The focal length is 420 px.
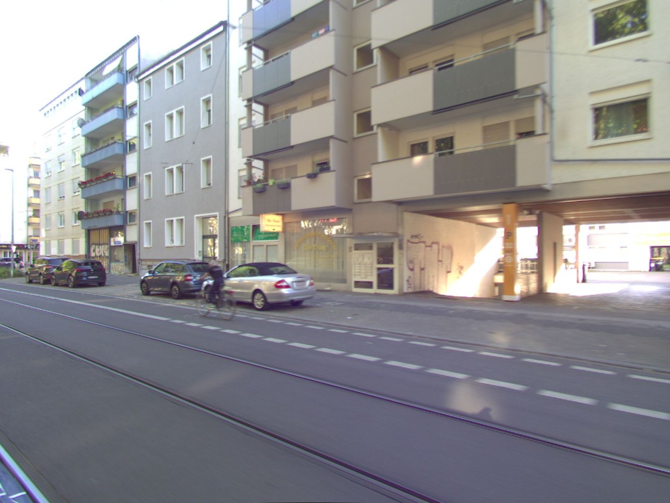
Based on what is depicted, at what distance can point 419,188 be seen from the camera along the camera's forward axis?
14.3 metres

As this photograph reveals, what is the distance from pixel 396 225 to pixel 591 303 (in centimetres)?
698

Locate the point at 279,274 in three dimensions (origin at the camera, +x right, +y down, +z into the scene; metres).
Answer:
(-1.71, 0.68, 12.68)

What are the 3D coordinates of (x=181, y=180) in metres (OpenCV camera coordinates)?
(-10.08, -4.55, 27.05)

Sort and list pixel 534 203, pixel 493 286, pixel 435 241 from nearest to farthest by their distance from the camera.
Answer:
pixel 534 203, pixel 435 241, pixel 493 286

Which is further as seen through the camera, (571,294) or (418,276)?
(418,276)

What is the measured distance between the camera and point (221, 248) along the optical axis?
77.2 ft

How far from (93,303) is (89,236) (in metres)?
26.7

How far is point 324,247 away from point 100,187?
23883 mm

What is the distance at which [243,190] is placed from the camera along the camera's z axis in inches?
918

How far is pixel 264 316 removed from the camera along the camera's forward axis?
37.0 ft

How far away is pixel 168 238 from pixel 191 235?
3.19 meters

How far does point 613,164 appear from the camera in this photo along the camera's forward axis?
12.3m

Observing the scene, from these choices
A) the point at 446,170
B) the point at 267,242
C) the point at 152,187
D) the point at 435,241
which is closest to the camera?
the point at 446,170

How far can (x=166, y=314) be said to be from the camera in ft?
36.5

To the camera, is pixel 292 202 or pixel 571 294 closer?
pixel 571 294

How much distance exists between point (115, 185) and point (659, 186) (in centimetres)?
3248

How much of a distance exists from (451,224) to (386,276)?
3858 millimetres

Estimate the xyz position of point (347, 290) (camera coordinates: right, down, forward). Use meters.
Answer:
(0.51, 1.63, 17.96)

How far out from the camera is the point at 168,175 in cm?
2764

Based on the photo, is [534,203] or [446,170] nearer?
[446,170]

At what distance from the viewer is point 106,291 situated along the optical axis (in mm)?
19295

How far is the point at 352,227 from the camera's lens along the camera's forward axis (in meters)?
18.0
